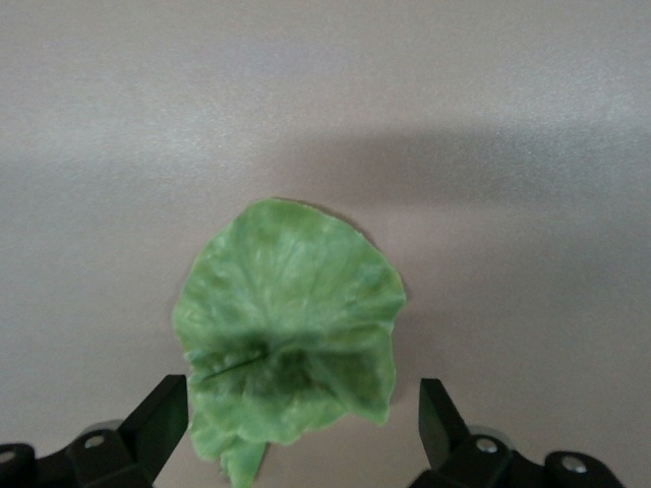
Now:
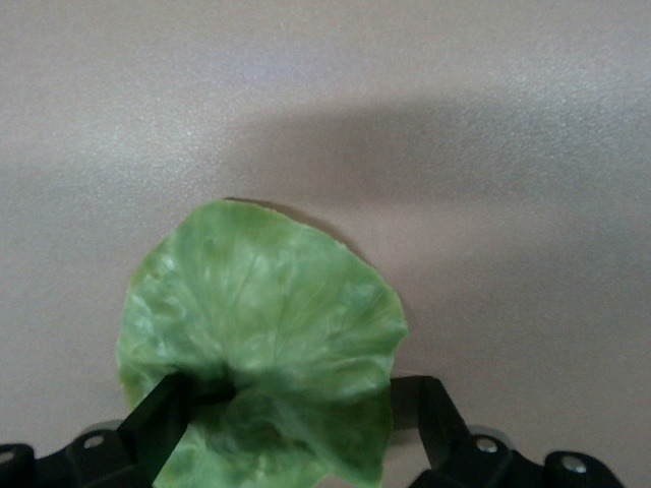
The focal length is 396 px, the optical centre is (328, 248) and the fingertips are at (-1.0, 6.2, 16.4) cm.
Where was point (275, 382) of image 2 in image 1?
[306, 337]
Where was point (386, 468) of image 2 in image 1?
[390, 407]
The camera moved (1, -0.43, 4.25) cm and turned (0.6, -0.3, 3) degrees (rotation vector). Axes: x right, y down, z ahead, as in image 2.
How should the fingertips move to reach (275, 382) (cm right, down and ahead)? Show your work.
In image 1: (306, 337)
Lens distortion: small
Corrected for the turn = (306, 337) rotated by (-0.6, 0.3, -3) degrees = (313, 342)
Parallax in y = 342 - 382 = -40 px
Pixels from centre = 342 - 248 = 94 px
Depth = (focal length · move down - pixels from centre · move ahead) / parallax = (396 · (-0.43) - 94 · 4.25) / (-40) = (-170.28 - 399.5) / (-40) = -569.78 / (-40) = 14.2 cm
Right of the camera = (x - centre x) · depth / focal length = (275 - 328) · 14.2 / 396 = -1.9 cm
Down from the camera = (y - centre y) · depth / focal length = (382 - 248) · 14.2 / 396 = 4.8 cm
From the fingertips = (right, down, depth) - fingertips = (-1.9, 4.8, 14.2) - (-1.0, 6.2, 16.4) = (-0.9, -1.4, -2.2) cm
Between the fingers? maybe
